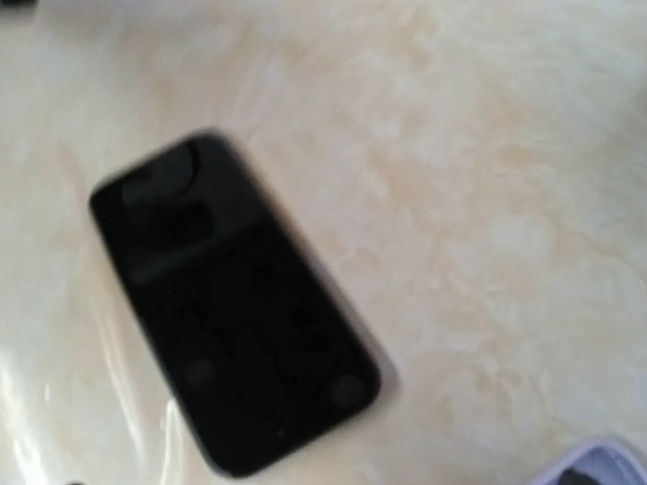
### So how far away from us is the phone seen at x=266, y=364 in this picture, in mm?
190 mm

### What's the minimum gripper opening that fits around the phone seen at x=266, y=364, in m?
0.072 m

